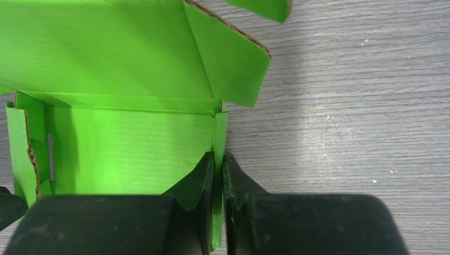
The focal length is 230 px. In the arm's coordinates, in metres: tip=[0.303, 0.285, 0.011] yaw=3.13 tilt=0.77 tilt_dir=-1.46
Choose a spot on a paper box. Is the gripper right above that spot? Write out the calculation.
Paper box: at (122, 69)
Where the gripper would land: (217, 158)
Offset right in the picture ≈ -0.035 m
Offset up in the picture ≈ 0.050 m
Picture right, in the arm's axes = (cos(yaw), sin(yaw)) = (cos(3.13), sin(3.13)) = (-1.000, 0.012)
Picture up, in the arm's axes = (-sin(yaw), cos(yaw)) = (-0.012, -1.000)
Move = offset right × picture right + offset up × picture up = -0.035 × (-1.000, 0.012) + 0.050 × (-0.012, -1.000) = (0.034, -0.050) m
Goal = tip + move = (0.303, 0.285) + (0.034, -0.050) = (0.337, 0.235) m
Length of the move = √(0.034² + (-0.050)²) = 0.060 m
Lined up (within 0.02 m)? 0.060 ≥ 0.02, so no
